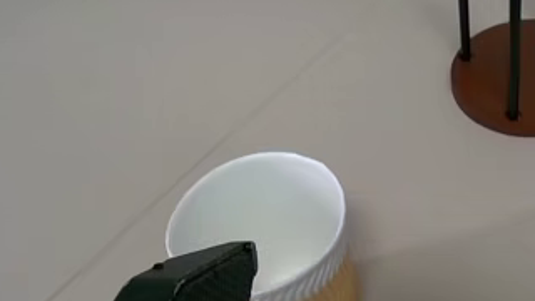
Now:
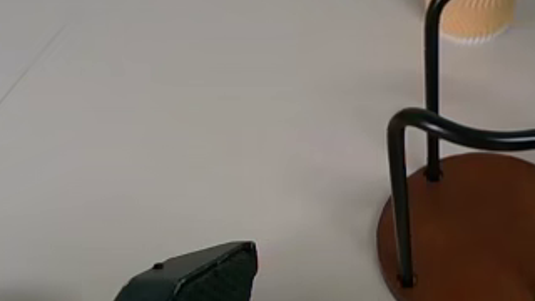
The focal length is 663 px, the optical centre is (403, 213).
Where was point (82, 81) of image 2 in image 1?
[399, 37]
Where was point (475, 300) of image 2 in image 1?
out of view
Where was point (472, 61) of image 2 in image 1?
out of view
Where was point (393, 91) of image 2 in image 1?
out of view
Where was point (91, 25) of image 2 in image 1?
out of view
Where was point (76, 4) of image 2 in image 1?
out of view
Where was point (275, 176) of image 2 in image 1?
out of view
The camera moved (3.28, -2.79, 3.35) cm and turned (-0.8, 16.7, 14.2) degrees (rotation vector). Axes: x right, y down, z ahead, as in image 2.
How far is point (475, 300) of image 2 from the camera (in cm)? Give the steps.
Same point in image 1: out of view, so can't triangulate
Depth ≈ 29.7 cm
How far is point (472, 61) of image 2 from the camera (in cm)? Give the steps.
Same point in image 1: out of view, so can't triangulate
Depth ≈ 40.1 cm
